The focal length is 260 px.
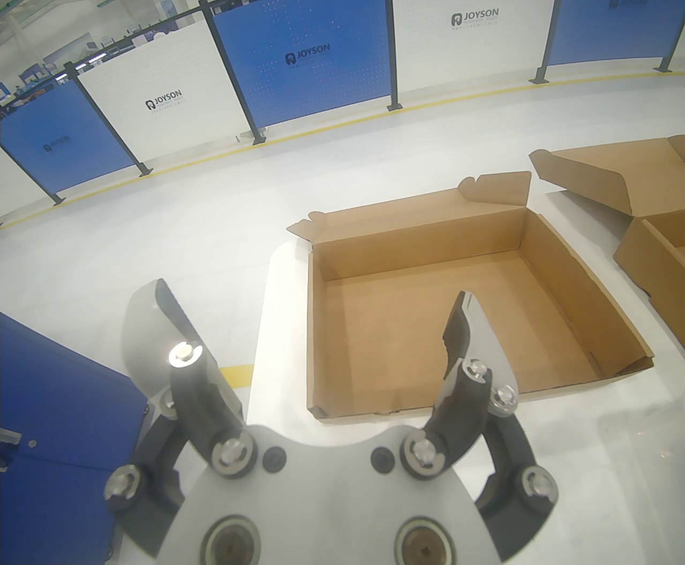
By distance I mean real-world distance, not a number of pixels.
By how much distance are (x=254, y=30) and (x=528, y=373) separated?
10.256ft

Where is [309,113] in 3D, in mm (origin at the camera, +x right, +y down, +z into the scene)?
(-364, -1864, 2758)

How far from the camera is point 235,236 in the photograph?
5.858 feet

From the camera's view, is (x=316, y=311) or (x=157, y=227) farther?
(x=157, y=227)

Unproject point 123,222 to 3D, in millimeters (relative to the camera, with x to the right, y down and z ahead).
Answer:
(-2098, -574, 2290)

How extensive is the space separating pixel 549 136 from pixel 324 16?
210.6 cm

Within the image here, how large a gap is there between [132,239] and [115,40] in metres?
2.07

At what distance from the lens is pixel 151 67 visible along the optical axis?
2.22 metres

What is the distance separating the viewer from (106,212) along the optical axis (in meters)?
2.53

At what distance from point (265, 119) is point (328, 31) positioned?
103.8cm

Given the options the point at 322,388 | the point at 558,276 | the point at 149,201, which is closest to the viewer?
the point at 322,388

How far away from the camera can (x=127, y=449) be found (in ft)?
2.88

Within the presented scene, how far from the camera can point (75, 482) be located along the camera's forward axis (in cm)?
67.6

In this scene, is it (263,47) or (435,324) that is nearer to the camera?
(435,324)

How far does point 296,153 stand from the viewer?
8.102ft

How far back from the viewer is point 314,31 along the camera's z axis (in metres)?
2.16

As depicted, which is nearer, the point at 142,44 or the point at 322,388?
the point at 322,388

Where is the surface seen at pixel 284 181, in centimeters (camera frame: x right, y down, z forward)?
(-49.9, -86.7, 216.6)

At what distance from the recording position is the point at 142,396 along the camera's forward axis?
3.229 feet

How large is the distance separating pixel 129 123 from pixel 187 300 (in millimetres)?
2622

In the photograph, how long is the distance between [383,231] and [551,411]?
282 mm

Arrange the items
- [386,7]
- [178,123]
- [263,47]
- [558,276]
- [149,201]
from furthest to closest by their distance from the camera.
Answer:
[178,123] → [149,201] → [263,47] → [386,7] → [558,276]

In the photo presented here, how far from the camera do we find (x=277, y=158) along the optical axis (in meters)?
2.50
